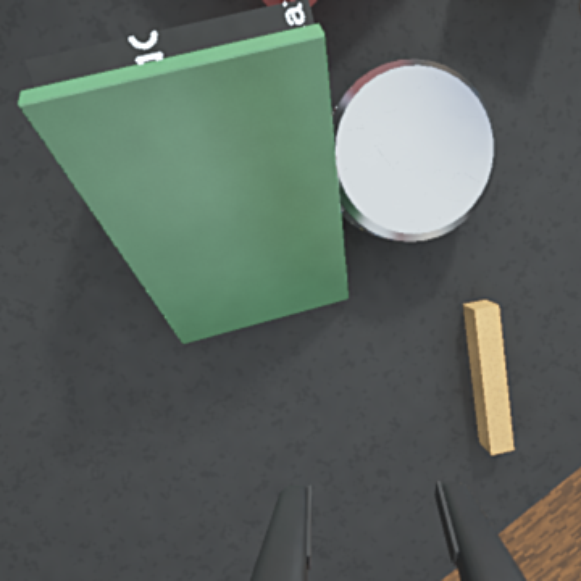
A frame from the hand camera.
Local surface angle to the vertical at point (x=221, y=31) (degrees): 90
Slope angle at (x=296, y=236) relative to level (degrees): 44
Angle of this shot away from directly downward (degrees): 10
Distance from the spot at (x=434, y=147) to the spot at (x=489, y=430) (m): 0.163
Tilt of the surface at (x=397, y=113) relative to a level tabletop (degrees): 0
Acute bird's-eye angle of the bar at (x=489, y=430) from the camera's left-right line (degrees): 80
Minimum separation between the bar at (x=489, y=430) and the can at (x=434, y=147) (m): 0.049
